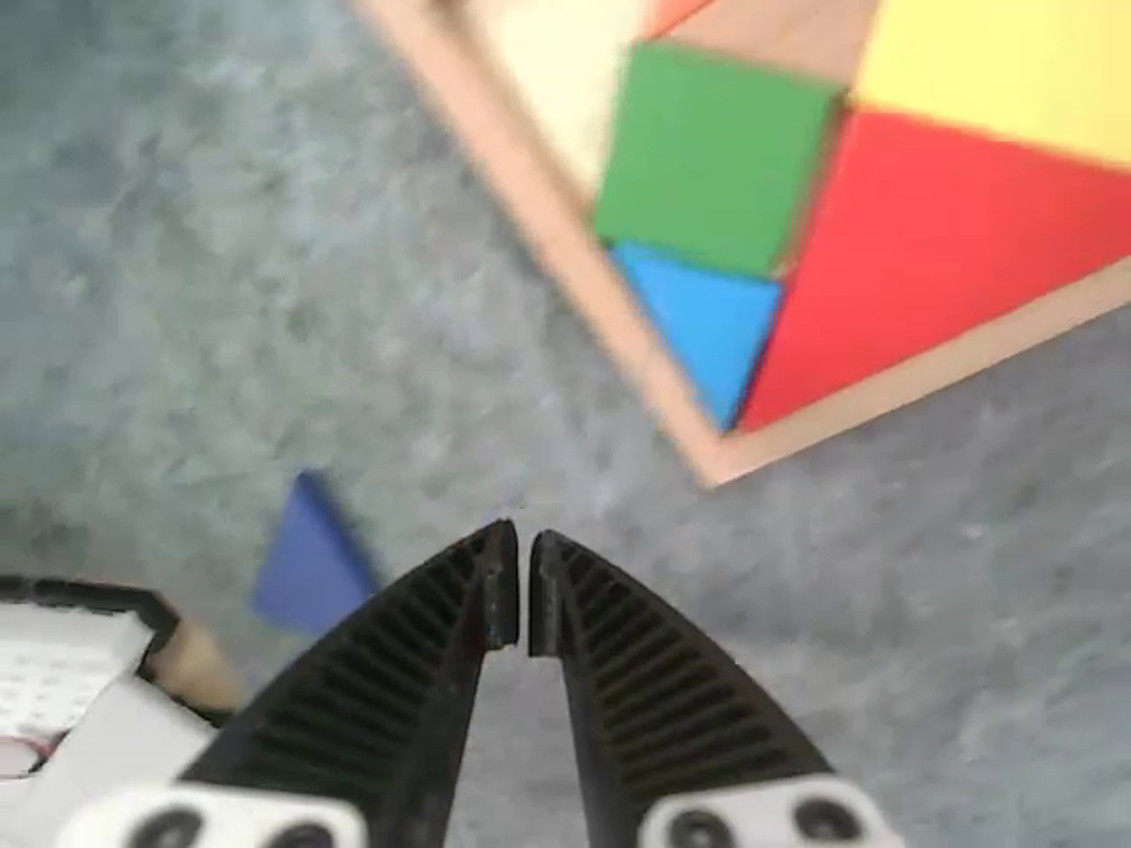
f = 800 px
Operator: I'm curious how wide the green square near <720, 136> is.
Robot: 36 mm
